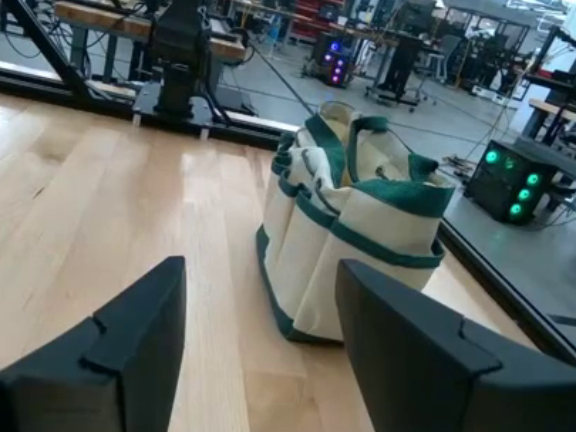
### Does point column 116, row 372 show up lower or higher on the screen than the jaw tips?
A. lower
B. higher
A

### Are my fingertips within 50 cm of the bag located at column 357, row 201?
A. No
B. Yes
B

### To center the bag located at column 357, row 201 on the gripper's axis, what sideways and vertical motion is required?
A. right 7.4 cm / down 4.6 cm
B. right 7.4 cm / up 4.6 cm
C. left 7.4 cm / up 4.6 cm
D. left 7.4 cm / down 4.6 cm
A

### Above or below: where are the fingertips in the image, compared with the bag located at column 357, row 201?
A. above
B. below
B

